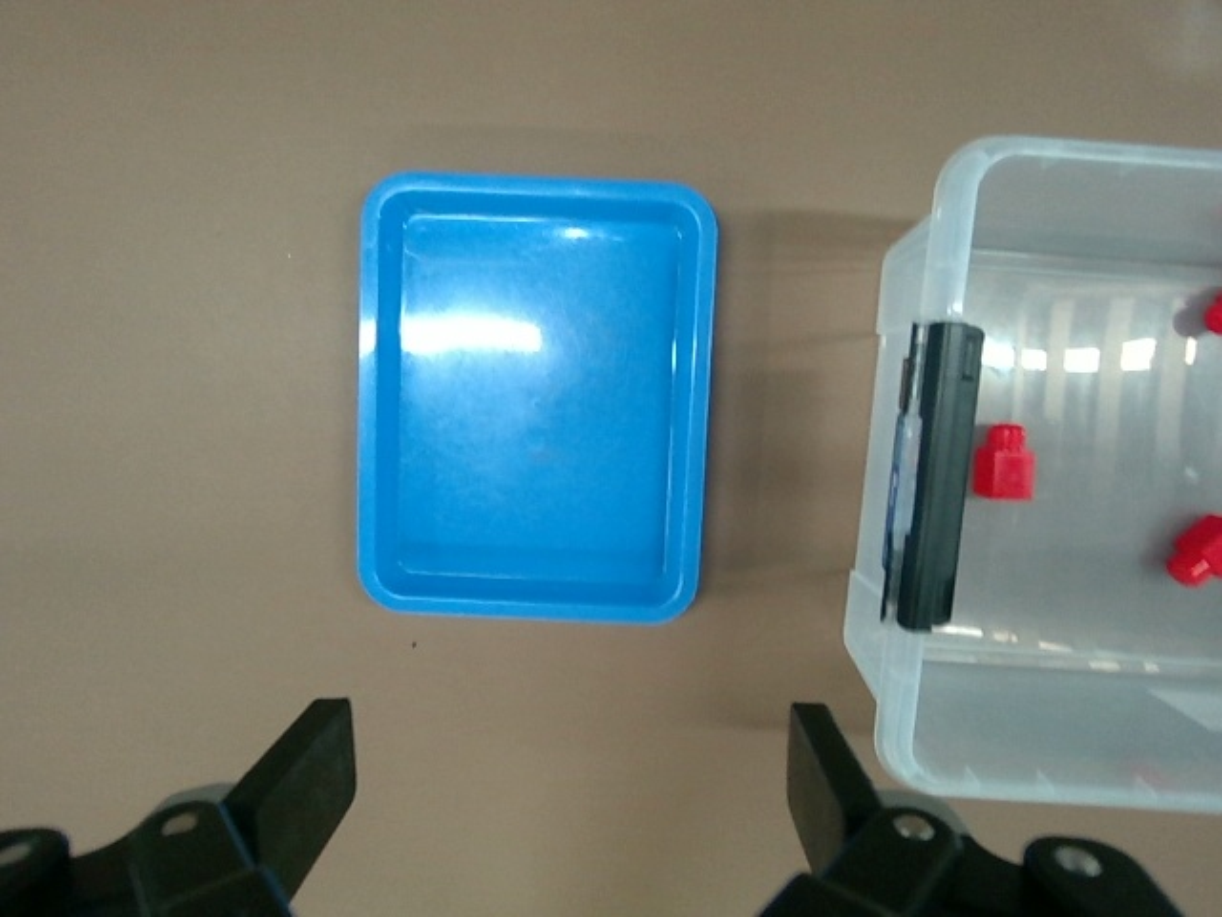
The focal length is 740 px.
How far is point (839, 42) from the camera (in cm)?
55.7
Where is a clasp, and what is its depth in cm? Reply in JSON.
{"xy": [936, 476], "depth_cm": 41.8}
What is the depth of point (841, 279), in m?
0.58
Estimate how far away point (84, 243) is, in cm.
56.9
